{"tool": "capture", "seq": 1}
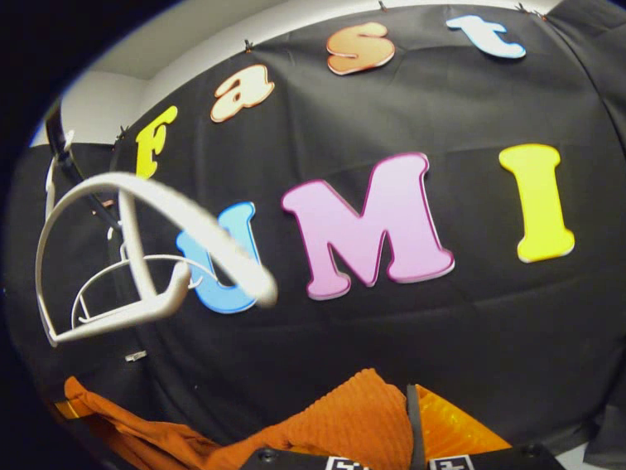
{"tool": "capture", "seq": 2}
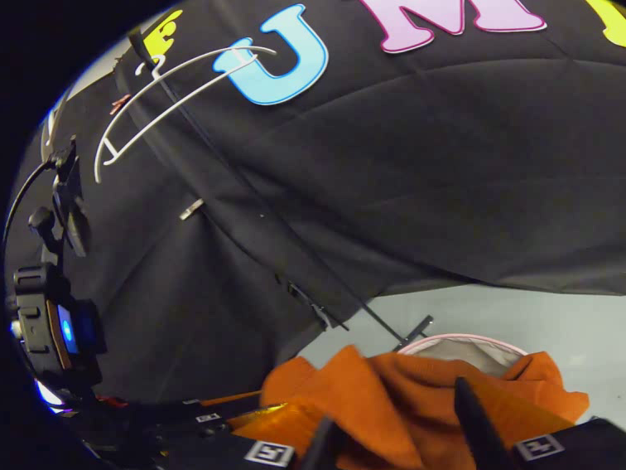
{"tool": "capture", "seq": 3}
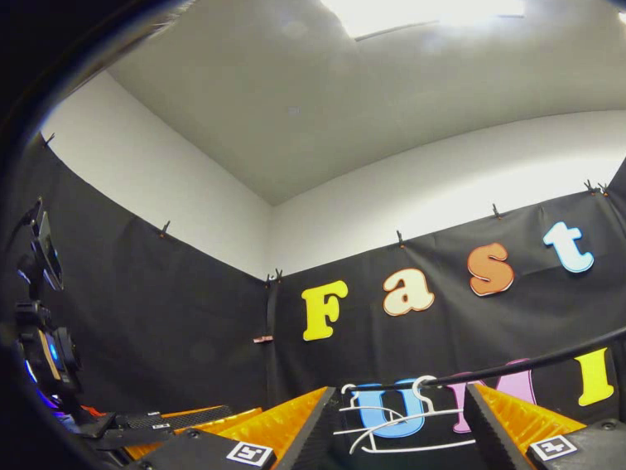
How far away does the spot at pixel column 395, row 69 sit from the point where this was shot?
65.9 inches
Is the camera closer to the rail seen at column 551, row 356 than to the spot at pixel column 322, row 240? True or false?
true
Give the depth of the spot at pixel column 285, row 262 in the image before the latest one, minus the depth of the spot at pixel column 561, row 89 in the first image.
29.9 inches
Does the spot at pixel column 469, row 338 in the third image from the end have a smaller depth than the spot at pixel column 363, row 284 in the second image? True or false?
true
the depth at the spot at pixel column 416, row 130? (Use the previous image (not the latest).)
20.9 inches
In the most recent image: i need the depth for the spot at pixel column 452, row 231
44.7 inches
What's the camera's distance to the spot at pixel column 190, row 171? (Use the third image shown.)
89.4 inches
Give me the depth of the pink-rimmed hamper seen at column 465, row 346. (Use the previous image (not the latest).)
15.7 inches
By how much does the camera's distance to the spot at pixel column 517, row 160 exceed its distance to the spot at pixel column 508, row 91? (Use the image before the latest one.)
4.1 inches
